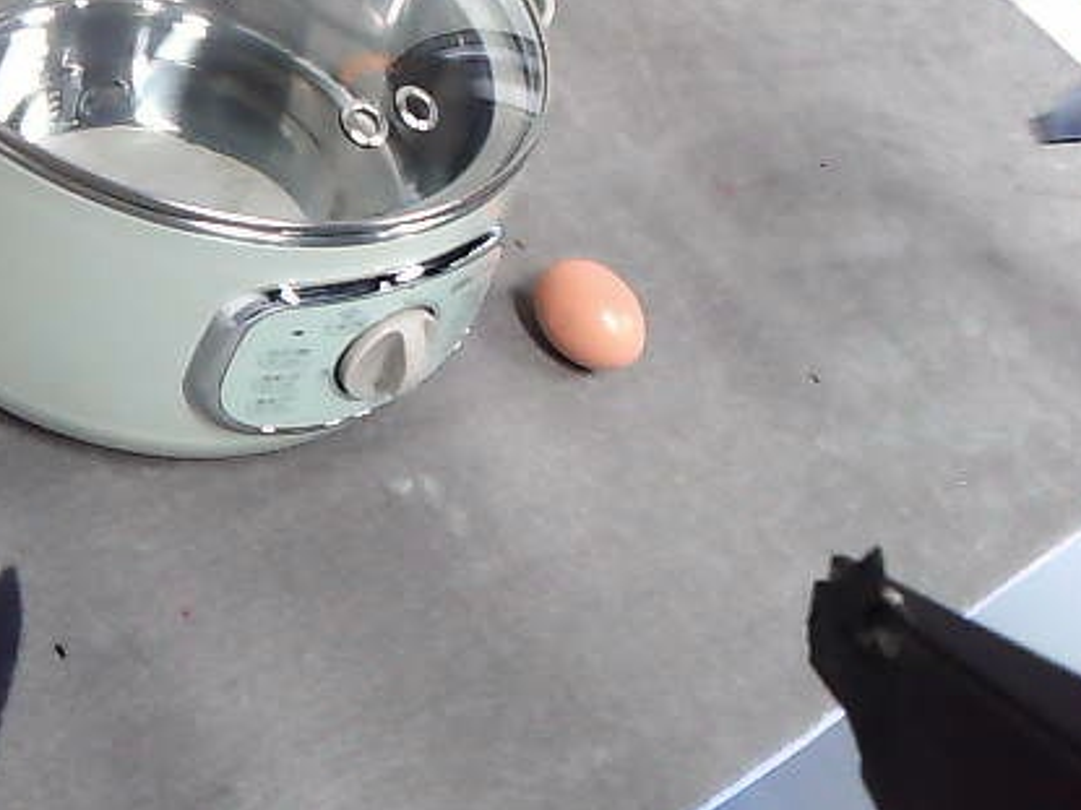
1. Width of the round knob at column 389, row 360 please. No need to be exact. Tell me briefly.
It measures about 4 cm.
2. Width of the egg at column 592, row 321 please. No need to be exact. Tell me briefly.
It measures about 6 cm.
3. Please estimate how far the lid at column 342, row 69 lies from the egg at column 592, row 321. No need to be exact. Tell me briefly.
16 cm
4. Which is nearest the camera out of the egg at column 592, row 321 and the round knob at column 389, row 360? Tell me briefly.
the round knob
